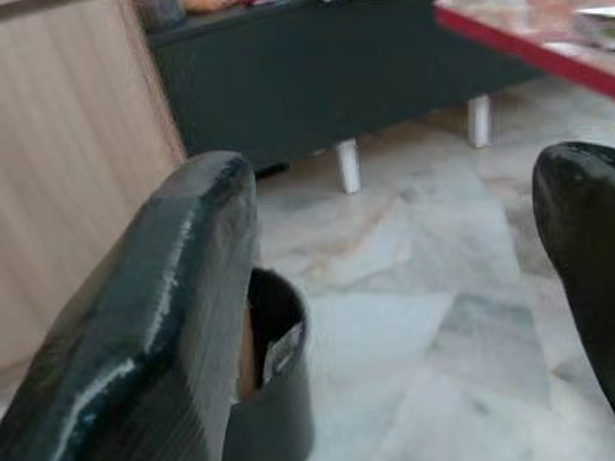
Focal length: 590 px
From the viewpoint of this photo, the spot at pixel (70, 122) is 92.2 cm away.
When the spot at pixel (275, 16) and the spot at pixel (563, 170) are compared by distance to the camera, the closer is the spot at pixel (563, 170).
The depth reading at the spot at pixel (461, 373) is 104.4 cm.
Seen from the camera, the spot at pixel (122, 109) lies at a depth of 93.8 cm.
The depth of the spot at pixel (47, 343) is 6.2 cm.
